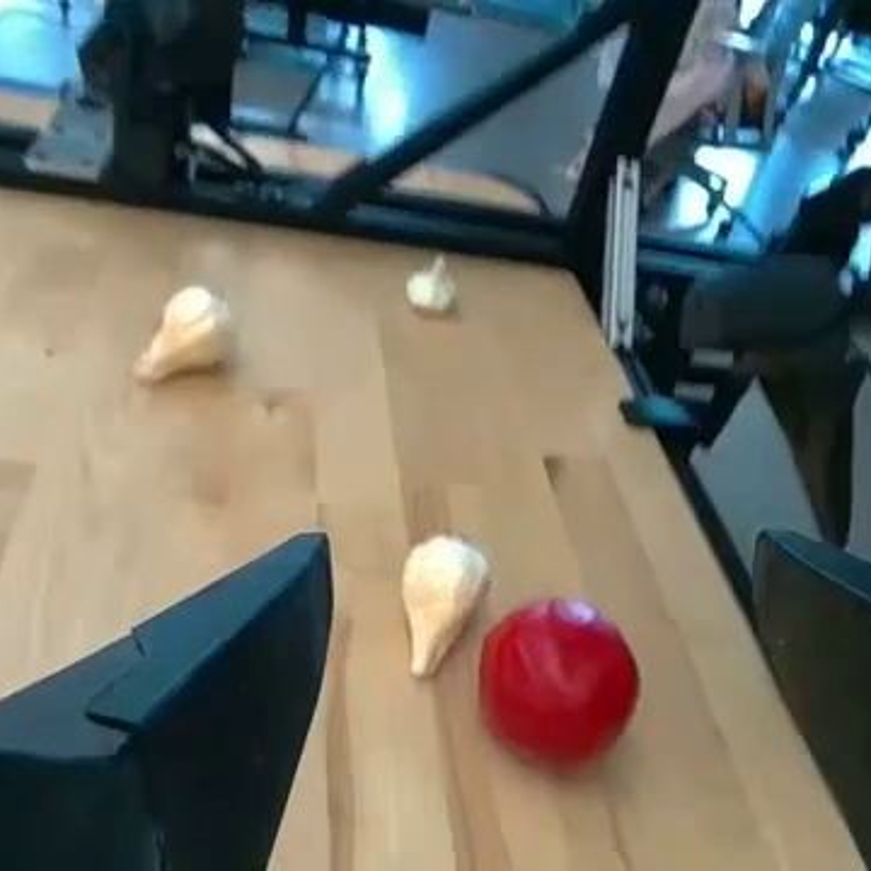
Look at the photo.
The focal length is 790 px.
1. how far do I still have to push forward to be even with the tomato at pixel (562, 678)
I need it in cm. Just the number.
16.5
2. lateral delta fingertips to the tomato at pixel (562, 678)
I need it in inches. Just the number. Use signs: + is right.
1.0
